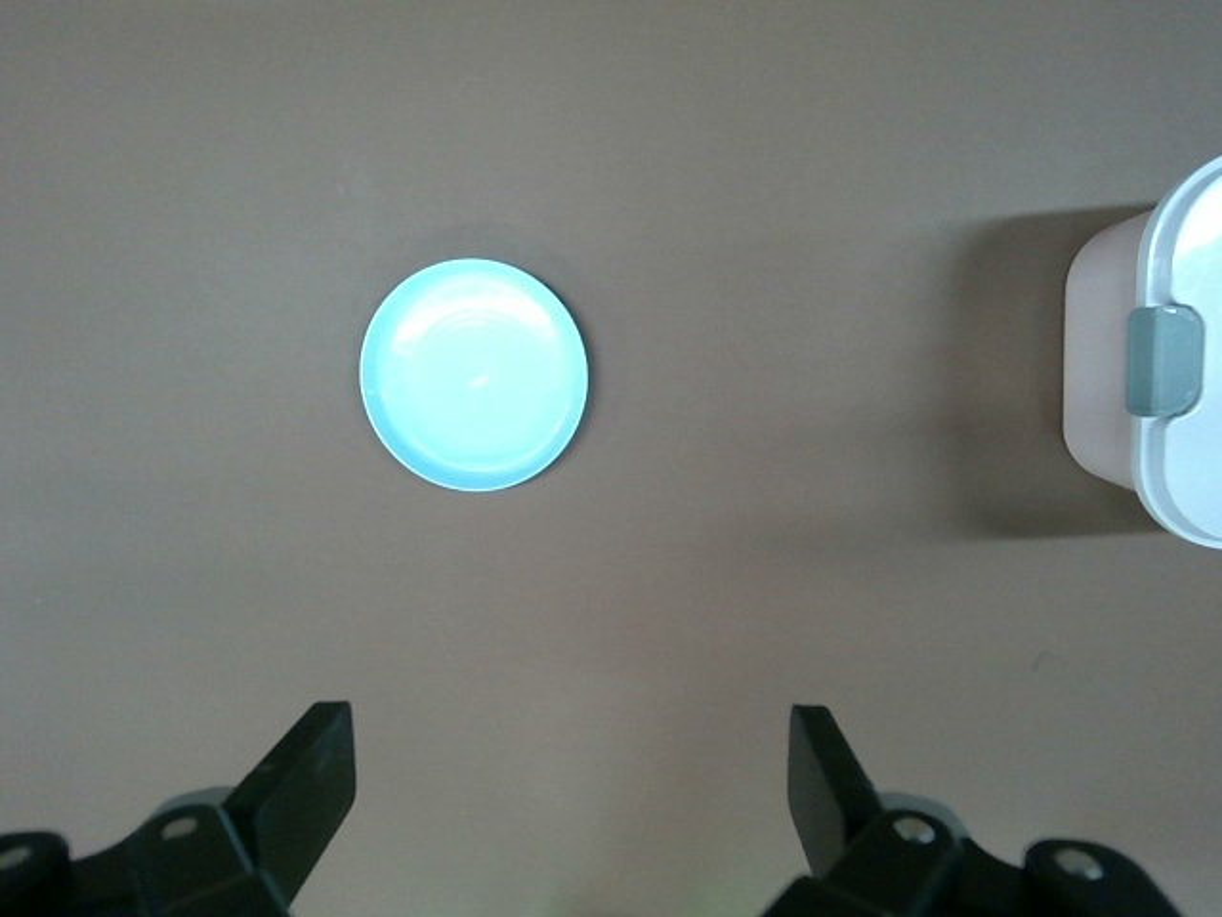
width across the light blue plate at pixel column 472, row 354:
18.4 cm
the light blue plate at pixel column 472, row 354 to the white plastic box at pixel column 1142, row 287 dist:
45.9 cm
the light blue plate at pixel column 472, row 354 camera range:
60.0 cm
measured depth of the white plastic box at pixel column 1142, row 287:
43.3 cm
